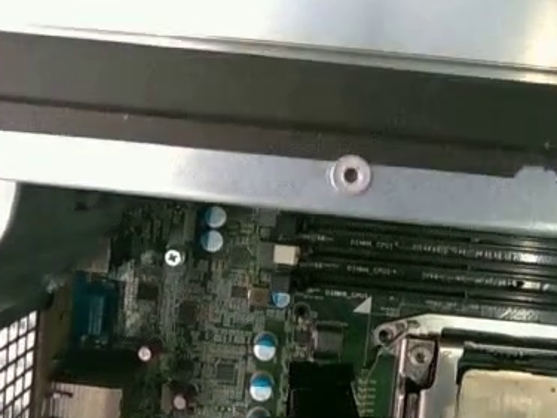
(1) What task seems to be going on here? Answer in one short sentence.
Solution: Someone seems to be working on the inside of an opened computer or server.
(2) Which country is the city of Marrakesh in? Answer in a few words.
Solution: It's in Morocco.
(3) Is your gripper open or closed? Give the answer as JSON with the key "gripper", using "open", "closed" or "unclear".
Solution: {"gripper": "unclear"}
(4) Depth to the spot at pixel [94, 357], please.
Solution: Looks like 21.7cm.
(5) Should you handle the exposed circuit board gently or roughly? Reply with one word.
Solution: Gently
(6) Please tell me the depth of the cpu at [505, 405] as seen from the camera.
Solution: Depth: 21.8cm.
